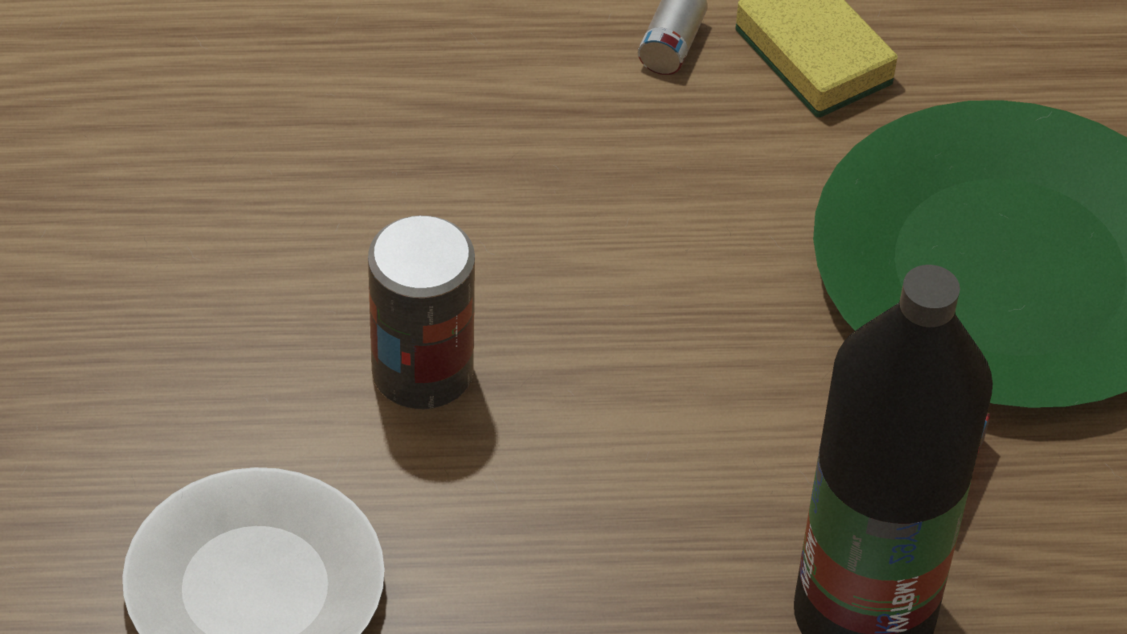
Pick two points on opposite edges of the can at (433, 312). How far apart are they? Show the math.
True size ≈ 6.5 cm
Edges: (369, 312), (473, 312)
Size in the image = 473 - 369 = 104 px
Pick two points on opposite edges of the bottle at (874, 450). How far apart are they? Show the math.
True size ≈ 8.6 cm
Edges: (821, 441), (973, 467)
Size in the image = sqrt((973 - 821)^2 + (467 - 441)^2) = 154 px
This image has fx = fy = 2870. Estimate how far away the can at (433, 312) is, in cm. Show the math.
Distance = focal length * true size / size in the image = 2870 * 6.5 / 104 = 179.4 cm
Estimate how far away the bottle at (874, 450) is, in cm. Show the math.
Distance = focal length * true size / size in the image = 2870 * 8.6 / 154 = 160.3 cm
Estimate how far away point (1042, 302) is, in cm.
191.6
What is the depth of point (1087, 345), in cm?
189.2
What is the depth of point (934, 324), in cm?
152.2
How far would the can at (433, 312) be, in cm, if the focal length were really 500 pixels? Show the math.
Distance = focal length * true size / size in the image = 500 * 6.5 / 104 = 31.2 cm
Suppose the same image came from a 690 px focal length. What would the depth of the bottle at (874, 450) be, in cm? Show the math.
Distance = focal length * true size / size in the image = 690 * 8.6 / 154 = 38.5 cm
